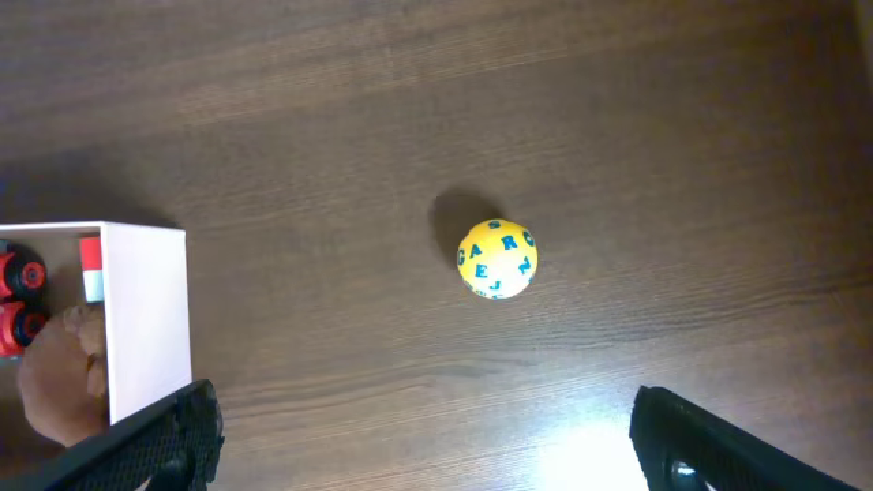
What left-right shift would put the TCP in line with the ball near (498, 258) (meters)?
right by 0.049
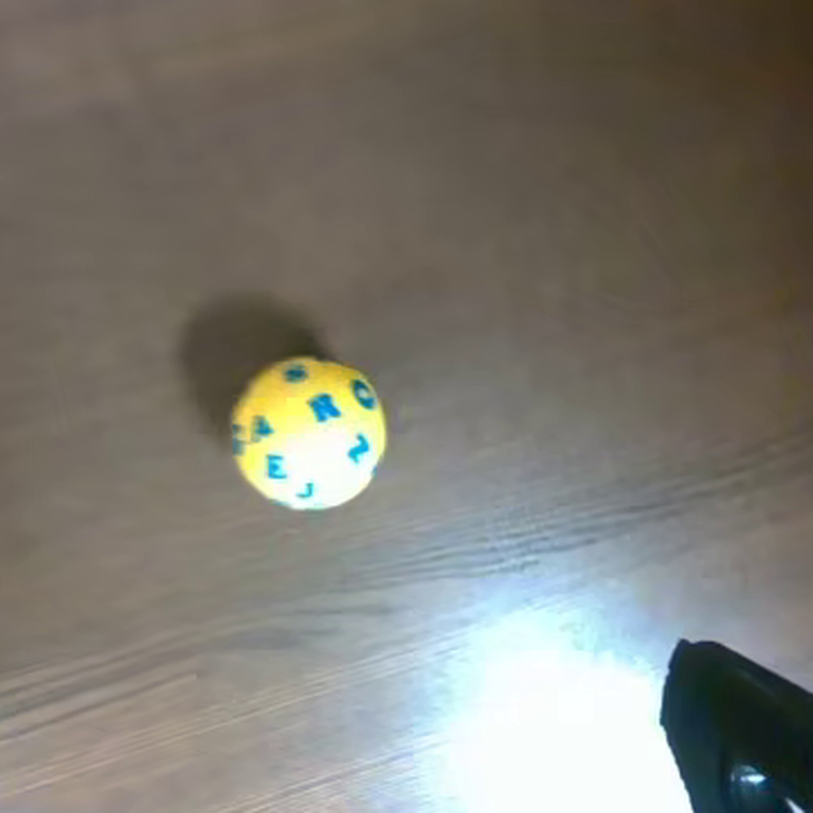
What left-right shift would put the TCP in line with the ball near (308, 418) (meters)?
left by 0.012
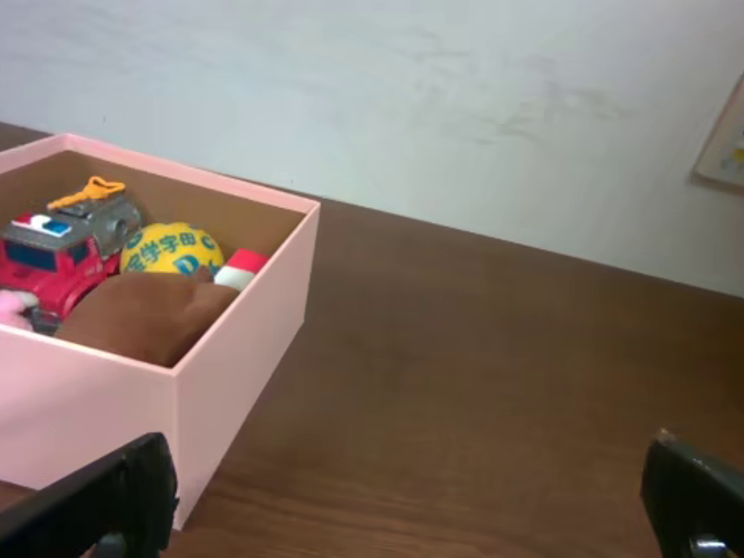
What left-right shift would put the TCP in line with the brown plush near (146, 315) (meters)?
left by 0.137
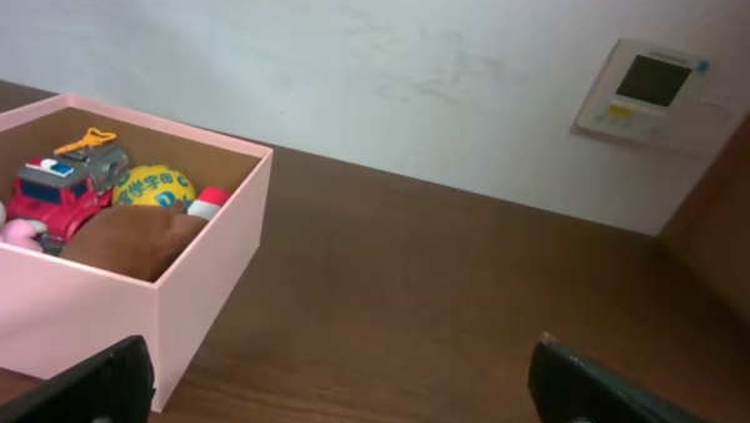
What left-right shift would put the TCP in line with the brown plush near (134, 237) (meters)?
left by 0.135
